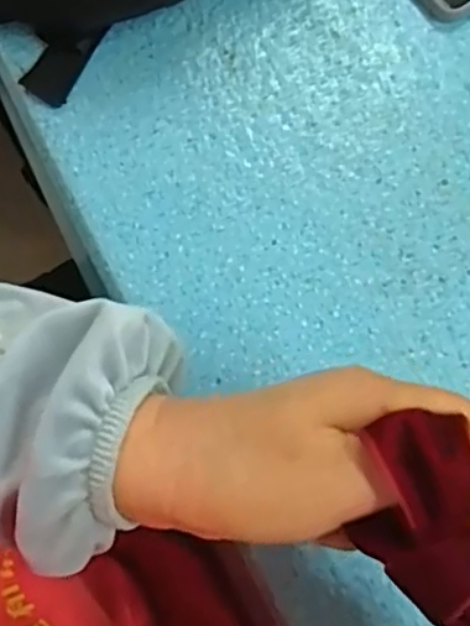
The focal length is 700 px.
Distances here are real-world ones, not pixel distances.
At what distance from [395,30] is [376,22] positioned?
0.037 ft

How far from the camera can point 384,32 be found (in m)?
0.37

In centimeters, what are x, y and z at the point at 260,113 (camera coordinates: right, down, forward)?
(1.4, -10.8, 36.7)

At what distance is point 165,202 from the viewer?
0.36 m

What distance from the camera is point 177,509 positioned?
0.24 meters

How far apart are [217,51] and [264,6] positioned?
4.0 cm

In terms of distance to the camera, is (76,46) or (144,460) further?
(76,46)

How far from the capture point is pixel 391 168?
36.0 centimetres

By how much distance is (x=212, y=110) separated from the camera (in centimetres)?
36.6

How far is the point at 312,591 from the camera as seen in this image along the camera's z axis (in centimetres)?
32.4

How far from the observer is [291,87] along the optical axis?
1.211 ft

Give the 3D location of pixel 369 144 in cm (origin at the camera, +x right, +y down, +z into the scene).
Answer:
(7.1, -9.0, 36.2)

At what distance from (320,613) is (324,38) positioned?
0.932 ft

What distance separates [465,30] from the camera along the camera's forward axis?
375mm

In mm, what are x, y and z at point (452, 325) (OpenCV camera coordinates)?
(106, 5, 344)

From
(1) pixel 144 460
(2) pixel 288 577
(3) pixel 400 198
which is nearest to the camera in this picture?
(1) pixel 144 460

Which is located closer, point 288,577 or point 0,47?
point 288,577

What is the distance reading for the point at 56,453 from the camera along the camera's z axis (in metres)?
0.24

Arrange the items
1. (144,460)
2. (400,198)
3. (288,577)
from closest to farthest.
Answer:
(144,460) → (288,577) → (400,198)

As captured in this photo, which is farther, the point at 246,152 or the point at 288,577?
the point at 246,152

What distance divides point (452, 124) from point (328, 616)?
245mm

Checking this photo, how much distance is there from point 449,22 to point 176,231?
0.20 meters

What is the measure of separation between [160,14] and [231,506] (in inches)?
10.53
